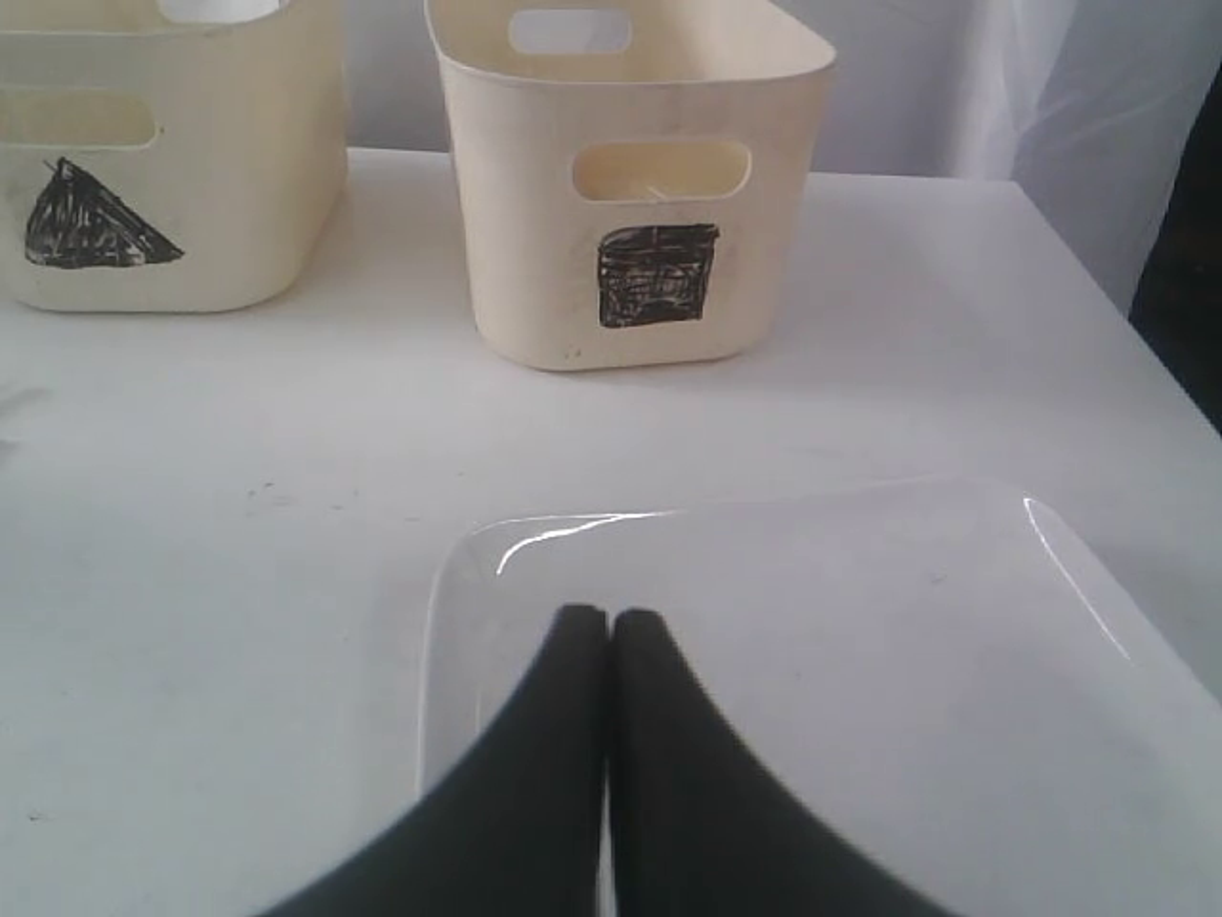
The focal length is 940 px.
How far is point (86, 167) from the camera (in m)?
0.451
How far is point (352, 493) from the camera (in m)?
0.404
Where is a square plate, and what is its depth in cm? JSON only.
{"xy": [923, 650], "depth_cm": 33.6}
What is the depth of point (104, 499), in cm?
39.9
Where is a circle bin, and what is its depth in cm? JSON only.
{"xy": [634, 176], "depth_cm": 58.8}
